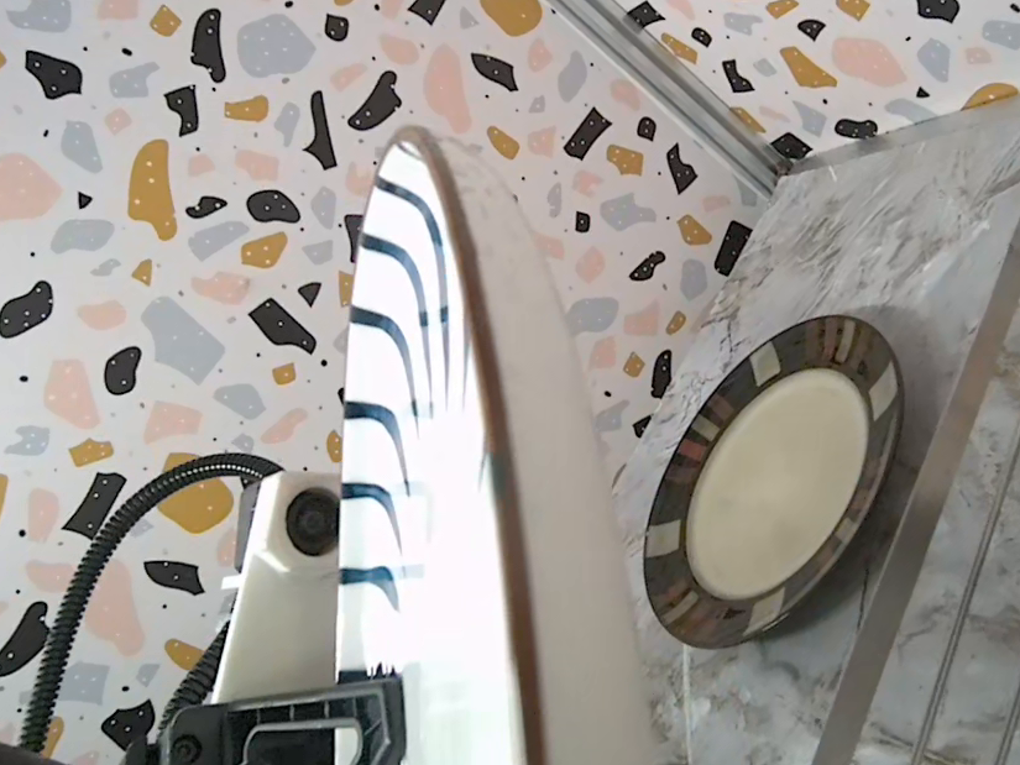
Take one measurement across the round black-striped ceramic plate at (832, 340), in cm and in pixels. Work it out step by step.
True span ~ 21.9 cm
Opposite edges: (670, 632), (873, 327)
Apparent span = sqrt((873 - 670)**2 + (632 - 327)**2) = 366 px
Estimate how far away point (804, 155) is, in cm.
84.6
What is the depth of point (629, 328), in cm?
84.0
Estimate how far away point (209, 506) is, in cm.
70.6
